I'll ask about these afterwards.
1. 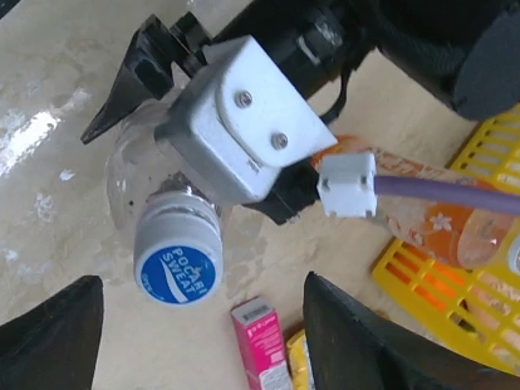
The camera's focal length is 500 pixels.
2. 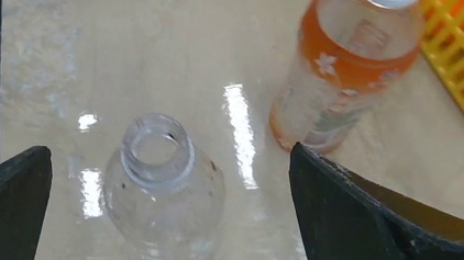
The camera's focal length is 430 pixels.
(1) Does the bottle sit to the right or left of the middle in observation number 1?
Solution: left
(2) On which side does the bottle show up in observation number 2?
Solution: right
